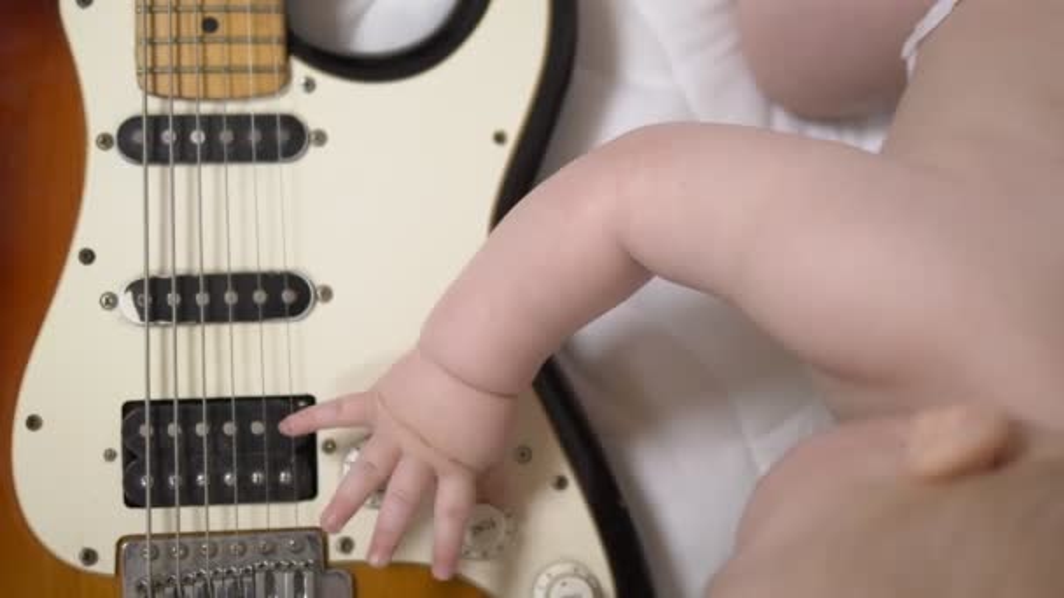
| camera depth of the black pickup at pixel (224, 450) (centimeters) | 63.3 |
| the spot at pixel (39, 331) camera distance (centimeters) | 63.1 |
| the black pickup at pixel (224, 450) to the fret wire at pixel (217, 41) straight line (centimeters) | 15.4 |
| the spot at pixel (77, 457) to the spot at pixel (312, 310) dist (centimeters) | 9.9 |
| Distance (the spot at pixel (39, 331), the spot at pixel (555, 48)) (centimeters) | 21.8 |
